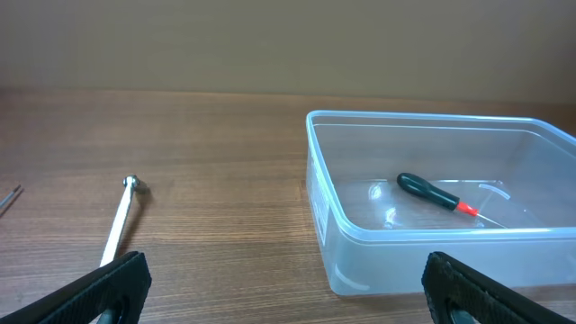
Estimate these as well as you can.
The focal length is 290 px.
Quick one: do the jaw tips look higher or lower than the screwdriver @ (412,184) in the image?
In the image, the jaw tips appear lower than the screwdriver @ (412,184).
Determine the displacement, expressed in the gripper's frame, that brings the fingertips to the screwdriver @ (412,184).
You'd move 15.8 centimetres right, 11.6 centimetres down and 25.2 centimetres forward.
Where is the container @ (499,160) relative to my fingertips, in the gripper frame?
The TCP reaches the container @ (499,160) after a tool-frame translation of 28.5 centimetres right, 9.8 centimetres down and 28.4 centimetres forward.
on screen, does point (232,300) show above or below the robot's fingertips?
In the image, point (232,300) is below the robot's fingertips.
